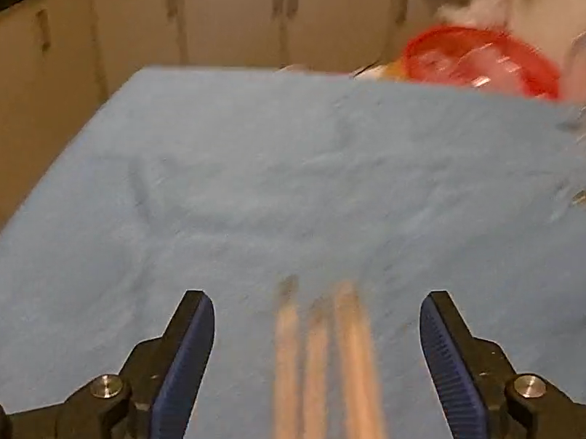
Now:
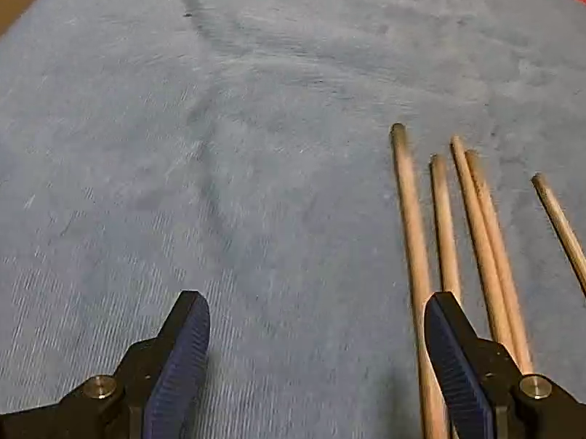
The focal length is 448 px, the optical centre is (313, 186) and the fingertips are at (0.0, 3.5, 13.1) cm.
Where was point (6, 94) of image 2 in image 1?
[6, 274]
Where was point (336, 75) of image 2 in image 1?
[247, 242]
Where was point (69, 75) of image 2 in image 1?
[49, 261]
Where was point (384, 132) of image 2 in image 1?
[277, 287]
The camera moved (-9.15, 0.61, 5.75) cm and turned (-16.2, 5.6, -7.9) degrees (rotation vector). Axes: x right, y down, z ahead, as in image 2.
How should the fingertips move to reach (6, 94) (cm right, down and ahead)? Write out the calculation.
In image 1: (6, 274)
Lens distortion: too large to triangulate
Estimated depth ≈ 18.7 cm
Right of the camera ≈ -15.8 cm
Down from the camera ≈ -4.7 cm
Offset = (right, down, depth) - fingertips = (-15.8, -4.7, 18.7) - (0.0, 3.5, 13.1) = (-15.8, -8.2, 5.6) cm
Would the fingertips close on that exact spot? no
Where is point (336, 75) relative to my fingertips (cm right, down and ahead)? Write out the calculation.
In image 1: (247, 242)
Lens distortion: small
With the camera's turn undone = (247, 242) rotated by (16.2, -5.6, 7.9) degrees = (202, 102)
Parallax in x = 202 - 336 = -134 px
Pixels from centre = 202 - 313 = -111 px
Depth = (focal length × move right - pixels from centre × move ahead) / parallax = (448 × (-9.15) - (-111) × 5.75) / (-134) = (-4099.2 - (-638.25)) / (-134) = -3460.95 / (-134) = 25.8 cm
Right of the camera = (x - centre x) × depth / focal length = (336 - 313) × 25.8 / 448 = 1.3 cm
Down from the camera = (y - centre y) × depth / focal length = (75 - 186) × 25.8 / 448 = -6.4 cm
Offset = (right, down, depth) - fingertips = (1.3, -6.4, 25.8) - (0.0, 3.5, 13.1) = (1.3, -9.9, 12.7) cm
Would the fingertips close on that exact spot? no
